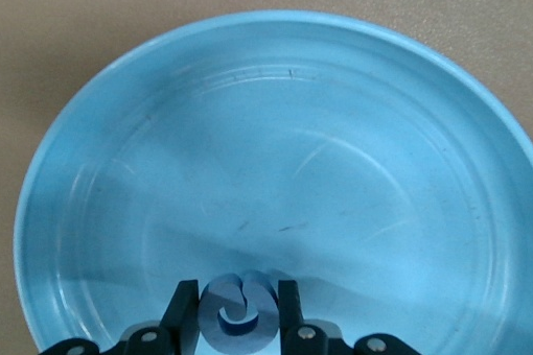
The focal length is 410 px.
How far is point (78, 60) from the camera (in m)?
0.155
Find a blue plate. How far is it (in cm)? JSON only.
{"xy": [367, 123], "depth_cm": 14.5}
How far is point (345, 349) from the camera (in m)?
0.113
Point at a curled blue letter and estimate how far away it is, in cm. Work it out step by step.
Position in the image: (237, 316)
Edges: (233, 274), (243, 354)
Size in the image = √((243 - 233)² + (354 - 274)²) = 81 px
Physical size ≈ 2.9 cm
Distance = focal length × physical size / size in the image = 410 × 2.9 / 81 = 14.7 cm
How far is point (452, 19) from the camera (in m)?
0.141
